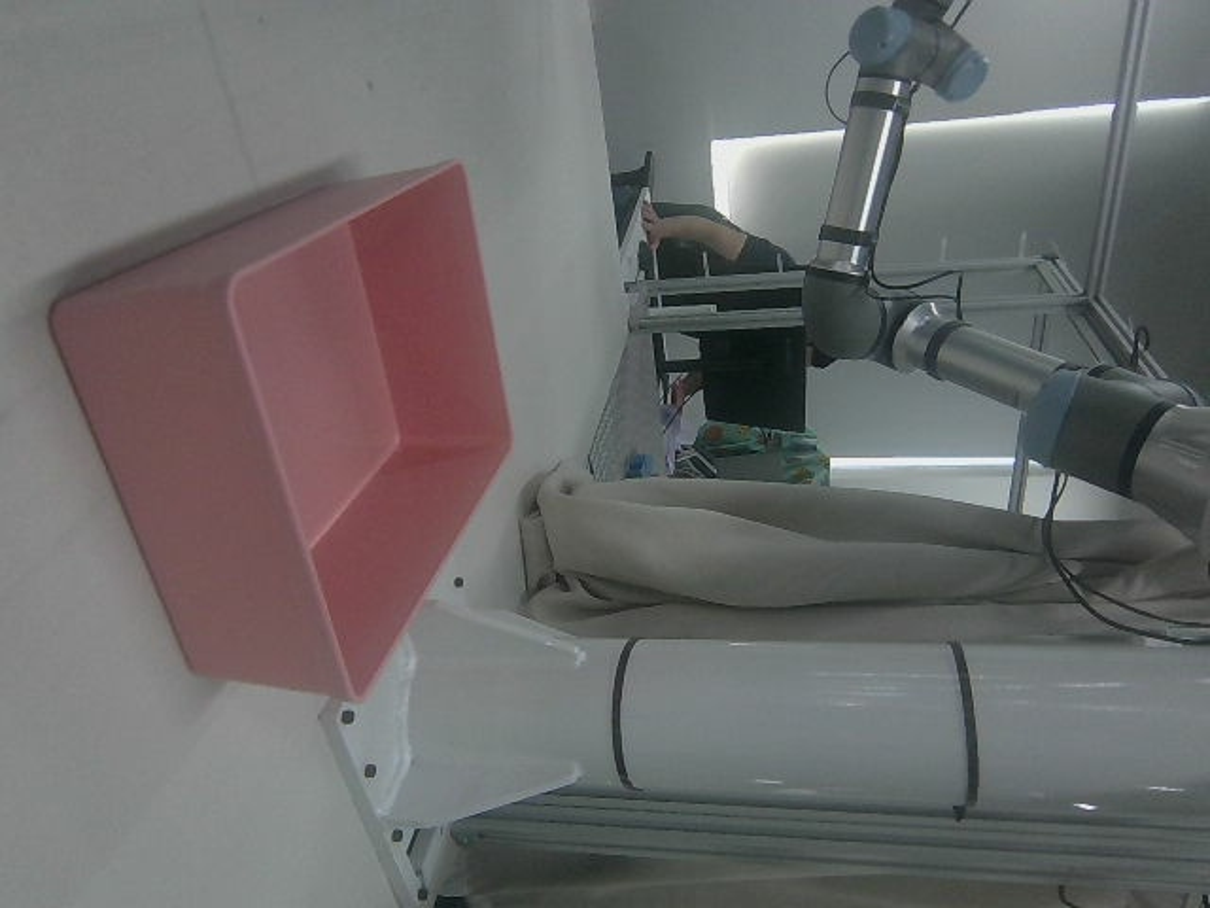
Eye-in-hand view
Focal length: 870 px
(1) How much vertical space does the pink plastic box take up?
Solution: Approx. 3.9 inches
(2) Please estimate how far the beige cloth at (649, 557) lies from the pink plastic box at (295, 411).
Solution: Approx. 21.1 inches
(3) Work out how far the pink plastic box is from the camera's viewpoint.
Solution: Approx. 23.6 inches
